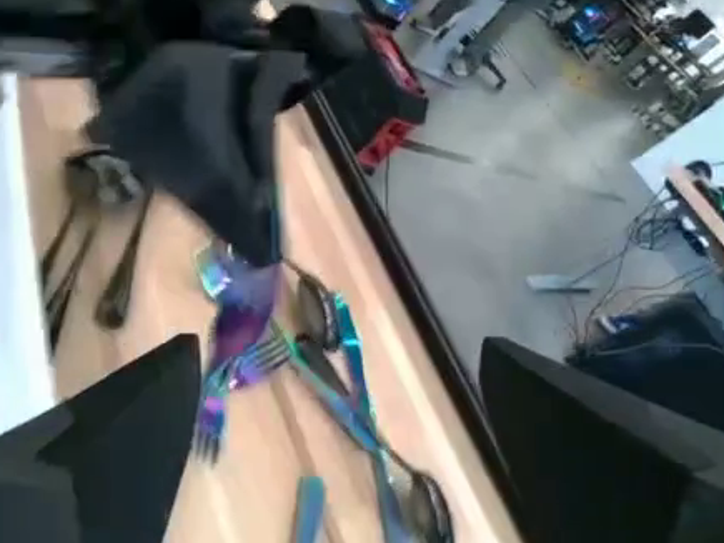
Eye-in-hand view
Between point <648, 40> and point <94, 272>, the one more in the foreground is point <94, 272>.
Of point <413, 50> and point <530, 398>, the one farther from the camera is point <413, 50>.
Judging by eye, point <10, 137> is 30.5 cm from the camera.
Comparing point <373, 224> and point <421, 410>, the smaller distance from the camera belongs to point <421, 410>.
